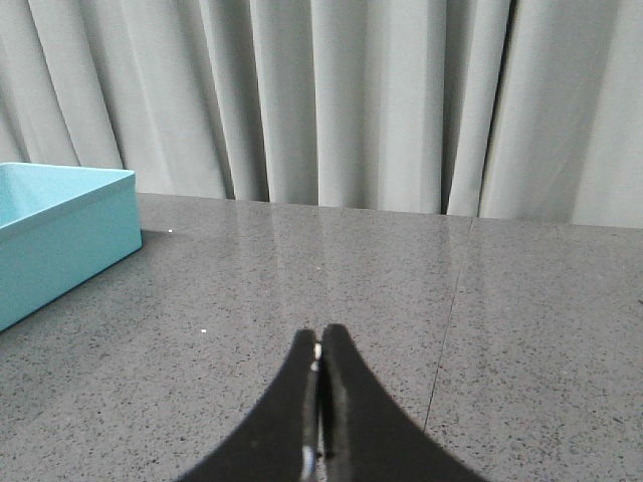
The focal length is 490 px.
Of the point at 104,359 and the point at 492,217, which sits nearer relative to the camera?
the point at 104,359

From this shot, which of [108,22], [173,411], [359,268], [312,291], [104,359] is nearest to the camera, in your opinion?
[173,411]

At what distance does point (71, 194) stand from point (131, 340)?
301 mm

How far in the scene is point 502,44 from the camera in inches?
23.57

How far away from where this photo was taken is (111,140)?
857 millimetres

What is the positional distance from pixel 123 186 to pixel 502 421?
0.479 meters

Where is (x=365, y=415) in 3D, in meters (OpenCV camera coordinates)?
(0.007, 0.028, 0.076)

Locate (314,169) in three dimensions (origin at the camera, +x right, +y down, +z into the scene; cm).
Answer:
(-0.6, -9.7, 79.7)

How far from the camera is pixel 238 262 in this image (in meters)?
0.602

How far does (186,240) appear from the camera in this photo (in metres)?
0.672

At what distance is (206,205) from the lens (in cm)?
79.9

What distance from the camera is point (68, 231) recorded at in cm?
53.6

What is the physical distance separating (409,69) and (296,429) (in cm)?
62.2

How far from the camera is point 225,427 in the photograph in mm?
356

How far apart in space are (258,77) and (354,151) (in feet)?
0.573

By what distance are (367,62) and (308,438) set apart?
0.662 m

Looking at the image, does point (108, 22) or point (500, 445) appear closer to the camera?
point (500, 445)

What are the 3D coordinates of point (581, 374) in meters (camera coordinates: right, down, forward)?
(0.203, 0.112, 0.386)

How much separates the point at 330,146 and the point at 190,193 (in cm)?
27.0

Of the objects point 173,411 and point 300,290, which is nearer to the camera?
point 173,411

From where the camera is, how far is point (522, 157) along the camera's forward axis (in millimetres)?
636

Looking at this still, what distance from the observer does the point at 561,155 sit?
645 mm

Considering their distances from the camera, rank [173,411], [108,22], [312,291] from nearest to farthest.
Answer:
[173,411]
[312,291]
[108,22]
